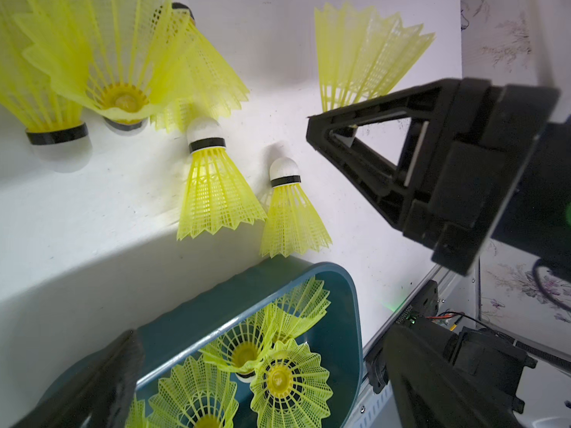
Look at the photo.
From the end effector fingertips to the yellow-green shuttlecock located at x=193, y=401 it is 0.171 m.
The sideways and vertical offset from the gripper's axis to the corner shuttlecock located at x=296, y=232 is 0.023 m right and 0.029 m down.
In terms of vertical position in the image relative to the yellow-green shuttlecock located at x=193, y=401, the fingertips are further up.
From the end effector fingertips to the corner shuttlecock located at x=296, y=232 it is 0.114 m.
